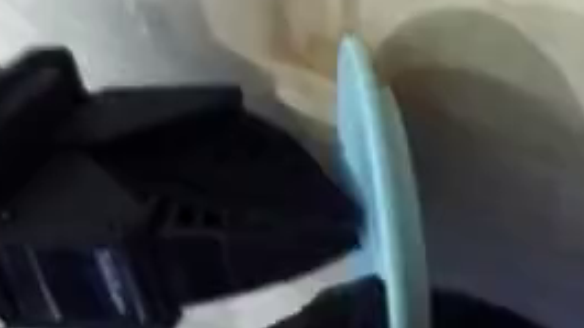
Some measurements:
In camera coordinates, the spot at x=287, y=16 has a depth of 10.4 in.
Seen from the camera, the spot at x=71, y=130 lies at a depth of 10.4 in.
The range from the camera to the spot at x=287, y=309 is 12.3 in.
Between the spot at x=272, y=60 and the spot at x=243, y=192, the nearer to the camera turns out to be the spot at x=243, y=192.
